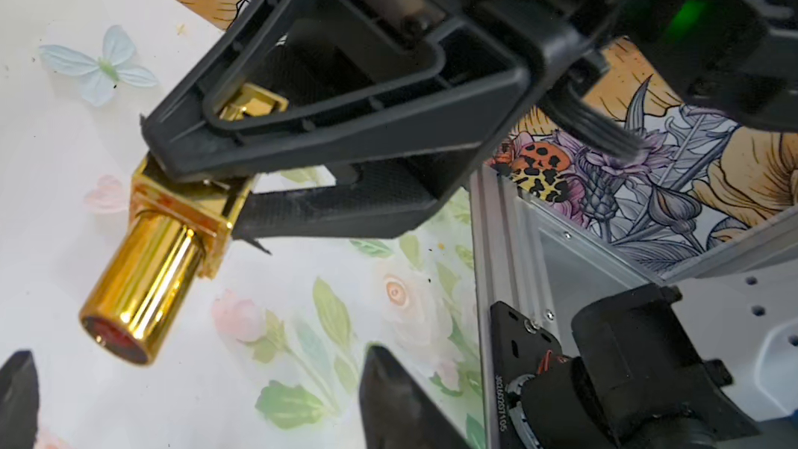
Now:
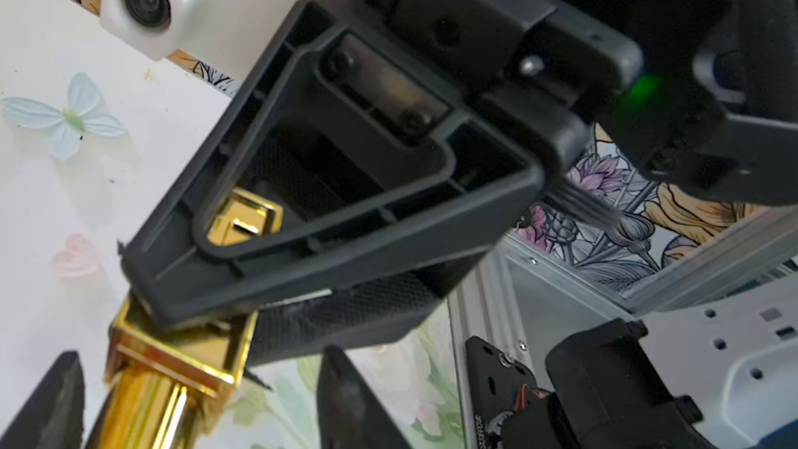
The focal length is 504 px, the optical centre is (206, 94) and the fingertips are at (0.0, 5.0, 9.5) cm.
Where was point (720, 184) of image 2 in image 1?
[768, 107]
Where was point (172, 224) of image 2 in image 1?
[186, 103]
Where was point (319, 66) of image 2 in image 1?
out of view
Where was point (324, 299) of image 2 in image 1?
[326, 189]
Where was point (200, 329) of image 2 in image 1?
[205, 187]
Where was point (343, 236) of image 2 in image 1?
[335, 121]
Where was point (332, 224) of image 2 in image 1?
[325, 109]
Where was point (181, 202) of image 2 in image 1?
[194, 86]
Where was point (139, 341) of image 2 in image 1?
[154, 190]
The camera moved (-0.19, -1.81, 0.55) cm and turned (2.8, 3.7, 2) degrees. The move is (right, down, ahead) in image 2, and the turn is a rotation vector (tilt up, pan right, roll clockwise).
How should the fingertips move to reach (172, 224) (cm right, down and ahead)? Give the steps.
Match in image 1: (186, 103)
Lens distortion: small
Without the rotation = (186, 103) rotated by (-2.8, -3.7, -2) degrees = (154, 129)
Disparity in y = 129 − 224 = -95 px
Pixels from centre = 129 − 94 = 35 px
Depth = (focal length × move down − pixels from centre × move ahead) / disparity = (504 × (-1.81) − 35 × 0.55) / (-95) = (-912.24 − 19.25) / (-95) = -931.49 / (-95) = 9.8 cm
Right of the camera = (x − centre x) × depth / focal length = (172 − 206) × 9.8 / 504 = -0.7 cm
Down from the camera = (y − centre y) × depth / focal length = (224 − 94) × 9.8 / 504 = 2.5 cm
Offset = (right, down, depth) − fingertips = (-0.7, 2.5, 9.8) − (0.0, 5.0, 9.5) = (-0.7, -2.5, 0.3) cm
Would the fingertips close on that exact spot? no
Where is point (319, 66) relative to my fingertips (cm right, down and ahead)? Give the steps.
Match in image 1: out of view, so can't triangulate
Estimated depth ≈ 12.5 cm
Right of the camera = (x − centre x) × depth / focal length = (319 − 206) × 12.5 / 504 = 2.8 cm
Down from the camera = (y − centre y) × depth / focal length = (66 − 94) × 12.5 / 504 = -0.7 cm
Offset = (right, down, depth) − fingertips = (2.8, -0.7, 12.5) − (0.0, 5.0, 9.5) = (2.8, -5.7, 3.0) cm
Would the fingertips close on that exact spot? no
